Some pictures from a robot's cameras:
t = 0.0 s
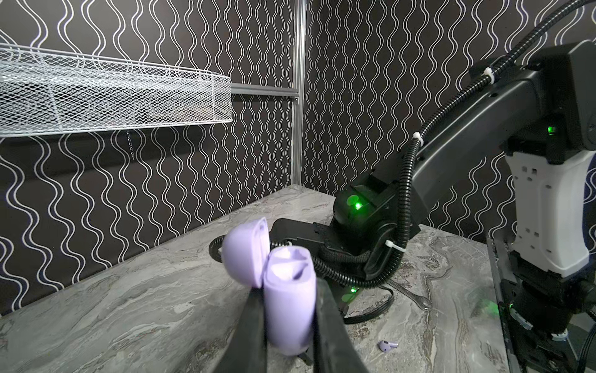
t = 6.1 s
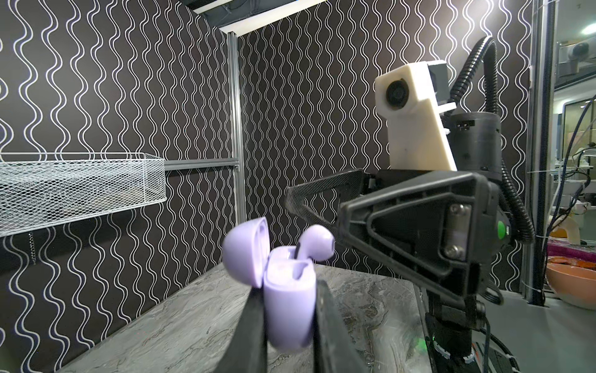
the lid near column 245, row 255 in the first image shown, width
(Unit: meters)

0.020 metres

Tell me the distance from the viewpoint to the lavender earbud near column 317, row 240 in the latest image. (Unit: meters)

0.088 metres

